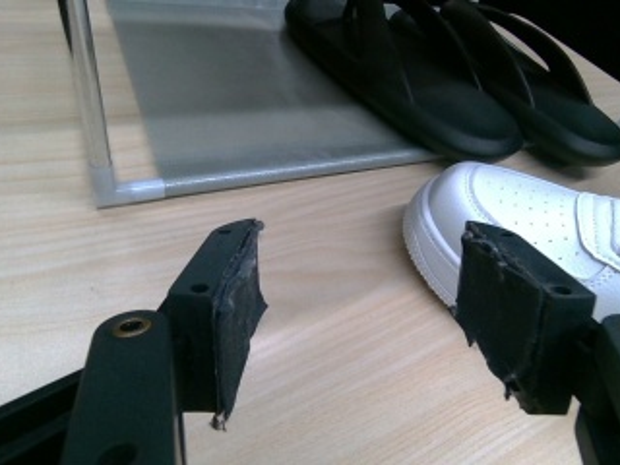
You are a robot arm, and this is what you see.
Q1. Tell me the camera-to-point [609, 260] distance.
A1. 18.6 centimeters

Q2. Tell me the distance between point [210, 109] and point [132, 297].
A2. 15.1 centimeters

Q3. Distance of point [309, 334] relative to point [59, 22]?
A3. 31.3 centimeters

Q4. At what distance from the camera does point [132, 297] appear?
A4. 19.9 centimeters

